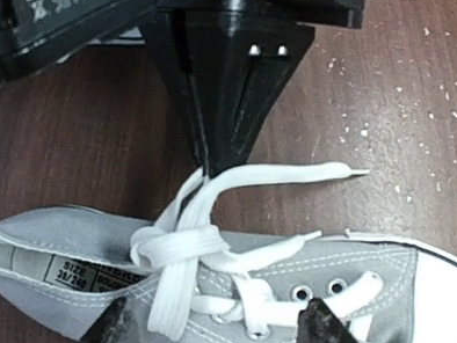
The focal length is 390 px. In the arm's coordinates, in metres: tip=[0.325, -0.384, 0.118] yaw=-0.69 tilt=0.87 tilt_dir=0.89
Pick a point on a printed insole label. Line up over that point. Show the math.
Printed insole label: at (82, 271)
Where the gripper would land: (217, 310)
Gap right in the picture ~ -0.061 m
Gap up in the picture ~ 0.013 m
Picture right, in the arm's axes = (cos(yaw), sin(yaw)) = (cos(-0.69), sin(-0.69)) = (0.771, -0.637)
Picture up, in the arm's axes = (-sin(yaw), cos(yaw)) = (0.637, 0.771)
Move = gap right * picture right + gap up * picture up = -0.061 * (0.771, -0.637) + 0.013 * (0.637, 0.771) = (-0.039, 0.049) m
Goal = tip + move = (0.325, -0.384) + (-0.039, 0.049) = (0.286, -0.335) m
Distance to move = sqrt((-0.039)**2 + 0.049**2) = 0.063 m
Lined up before the move (within 0.02 m)? 0.063 >= 0.02, so no
